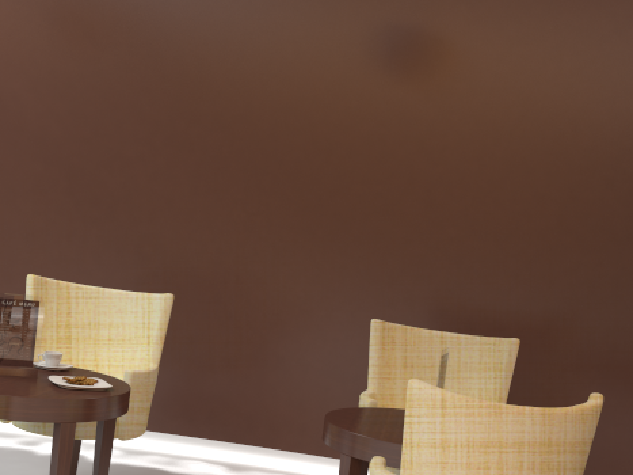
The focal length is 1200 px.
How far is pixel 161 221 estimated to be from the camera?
22.9ft

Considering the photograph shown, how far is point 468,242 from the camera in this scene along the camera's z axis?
6676mm

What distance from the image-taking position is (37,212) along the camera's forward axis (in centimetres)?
703

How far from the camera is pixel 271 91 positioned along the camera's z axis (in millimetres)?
6892

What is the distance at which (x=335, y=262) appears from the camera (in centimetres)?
684

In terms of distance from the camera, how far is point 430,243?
6.73m

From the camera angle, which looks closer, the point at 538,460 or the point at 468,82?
the point at 538,460

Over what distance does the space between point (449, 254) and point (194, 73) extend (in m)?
1.77

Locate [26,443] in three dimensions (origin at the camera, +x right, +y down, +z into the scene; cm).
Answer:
(-162, 115, 676)

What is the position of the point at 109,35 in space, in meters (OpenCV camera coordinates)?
(-1.17, -1.14, 6.98)

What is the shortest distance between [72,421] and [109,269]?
2462 mm

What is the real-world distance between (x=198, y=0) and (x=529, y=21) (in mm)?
1861

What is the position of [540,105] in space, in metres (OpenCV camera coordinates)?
(1.22, -0.72, 6.57)

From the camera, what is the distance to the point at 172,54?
6.95 m

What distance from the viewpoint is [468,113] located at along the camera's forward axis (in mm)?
6682

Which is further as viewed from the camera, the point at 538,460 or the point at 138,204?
the point at 138,204

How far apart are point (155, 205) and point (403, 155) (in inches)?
57.2

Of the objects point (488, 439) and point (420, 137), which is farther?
point (420, 137)

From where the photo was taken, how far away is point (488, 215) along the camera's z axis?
6646mm

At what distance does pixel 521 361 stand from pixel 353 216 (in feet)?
4.09

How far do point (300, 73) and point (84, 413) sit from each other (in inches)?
112
